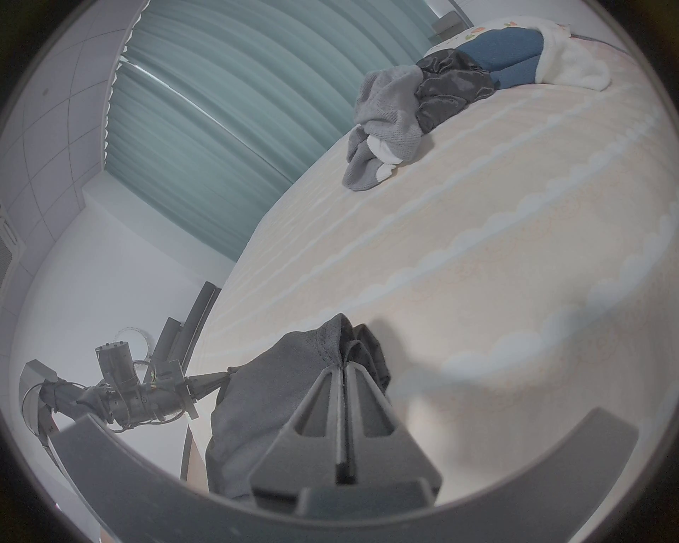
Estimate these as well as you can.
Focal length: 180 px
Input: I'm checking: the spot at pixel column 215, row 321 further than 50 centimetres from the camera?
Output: yes
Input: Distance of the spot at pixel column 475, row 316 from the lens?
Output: approx. 8.8 centimetres
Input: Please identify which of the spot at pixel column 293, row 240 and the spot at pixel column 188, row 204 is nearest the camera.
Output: the spot at pixel column 293, row 240
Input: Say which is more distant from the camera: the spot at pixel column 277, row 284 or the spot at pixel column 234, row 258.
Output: the spot at pixel column 234, row 258
